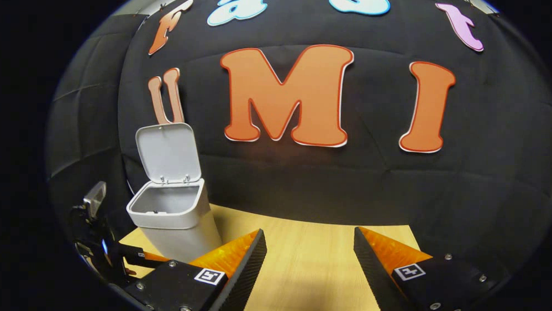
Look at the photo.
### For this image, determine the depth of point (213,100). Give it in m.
roughly 0.621m

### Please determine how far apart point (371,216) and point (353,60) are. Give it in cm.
roughly 70.5cm

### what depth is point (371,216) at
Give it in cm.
roughly 66.6cm

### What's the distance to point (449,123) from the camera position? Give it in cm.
roughly 39.0cm

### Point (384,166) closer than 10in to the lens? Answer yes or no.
no

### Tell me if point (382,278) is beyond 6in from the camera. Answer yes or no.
no

